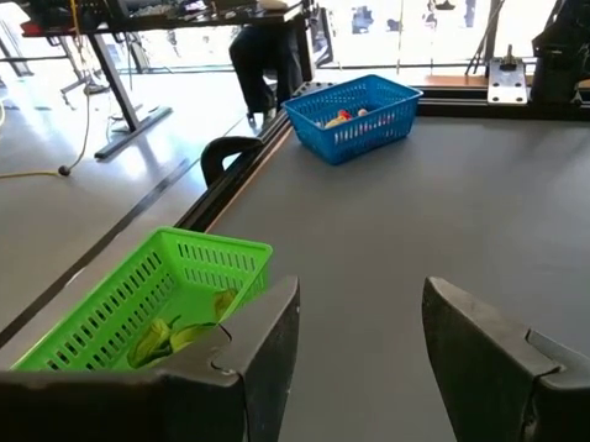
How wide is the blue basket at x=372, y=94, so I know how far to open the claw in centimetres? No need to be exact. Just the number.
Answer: 16
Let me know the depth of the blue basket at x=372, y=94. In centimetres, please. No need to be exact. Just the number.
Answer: 59
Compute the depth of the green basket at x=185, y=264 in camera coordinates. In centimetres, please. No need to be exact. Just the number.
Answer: 35
